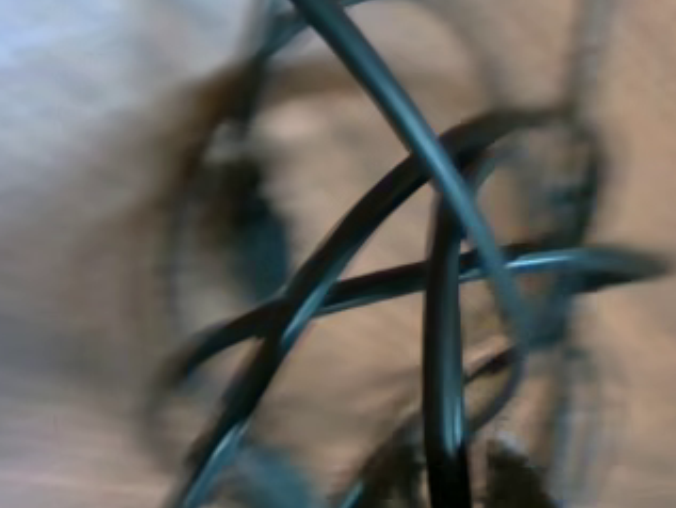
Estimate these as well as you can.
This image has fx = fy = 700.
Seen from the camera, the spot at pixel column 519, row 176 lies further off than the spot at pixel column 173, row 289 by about 0.05 metres.
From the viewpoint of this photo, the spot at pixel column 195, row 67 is 0.14 metres away.
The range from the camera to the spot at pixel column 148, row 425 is 0.16 metres.
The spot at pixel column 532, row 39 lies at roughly 0.19 metres from the camera.
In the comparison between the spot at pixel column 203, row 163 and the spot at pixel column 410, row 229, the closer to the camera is the spot at pixel column 203, row 163.
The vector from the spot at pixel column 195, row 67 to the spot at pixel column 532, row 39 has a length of 0.10 metres.
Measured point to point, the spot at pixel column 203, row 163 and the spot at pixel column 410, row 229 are 0.06 metres apart.
